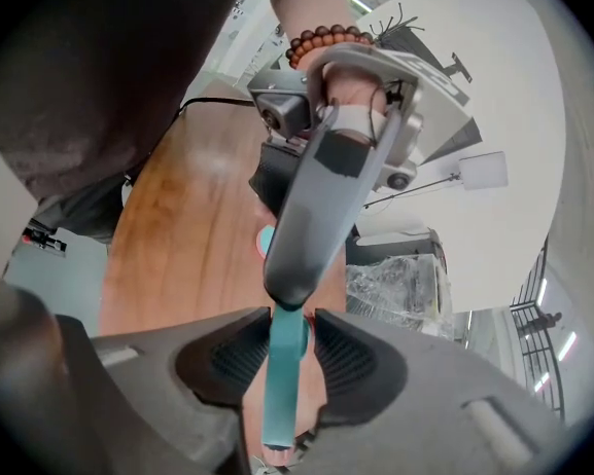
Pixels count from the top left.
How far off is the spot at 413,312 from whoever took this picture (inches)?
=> ~15.8 inches.
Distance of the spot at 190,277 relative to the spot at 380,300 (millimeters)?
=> ~544 millimeters.
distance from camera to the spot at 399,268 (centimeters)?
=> ~61.8 centimeters.
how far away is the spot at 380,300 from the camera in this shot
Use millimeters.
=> ~478 millimeters.
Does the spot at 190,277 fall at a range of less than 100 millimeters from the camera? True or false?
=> False.
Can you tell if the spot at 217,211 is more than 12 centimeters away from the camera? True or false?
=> True.
